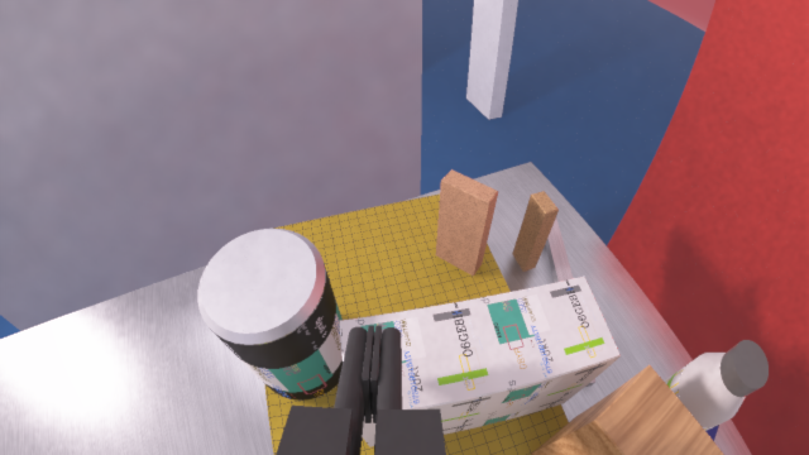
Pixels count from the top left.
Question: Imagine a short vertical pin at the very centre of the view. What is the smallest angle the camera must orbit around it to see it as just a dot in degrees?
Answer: 40

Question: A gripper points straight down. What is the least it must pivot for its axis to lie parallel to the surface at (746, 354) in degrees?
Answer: 90

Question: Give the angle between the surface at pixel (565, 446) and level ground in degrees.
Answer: 90

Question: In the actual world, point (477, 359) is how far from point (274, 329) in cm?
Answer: 9.9

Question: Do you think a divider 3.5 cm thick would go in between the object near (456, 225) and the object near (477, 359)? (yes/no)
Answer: yes

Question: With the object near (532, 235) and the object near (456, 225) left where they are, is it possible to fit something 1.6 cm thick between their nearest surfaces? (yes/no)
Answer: yes

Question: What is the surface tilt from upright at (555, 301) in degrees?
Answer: 90

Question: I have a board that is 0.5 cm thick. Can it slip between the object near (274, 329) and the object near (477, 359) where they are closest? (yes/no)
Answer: yes

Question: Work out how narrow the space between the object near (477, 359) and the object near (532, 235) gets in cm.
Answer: 6.6

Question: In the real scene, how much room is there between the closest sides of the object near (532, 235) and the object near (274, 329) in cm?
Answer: 15.6

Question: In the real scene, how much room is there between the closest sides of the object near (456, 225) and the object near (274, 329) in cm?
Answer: 10.2

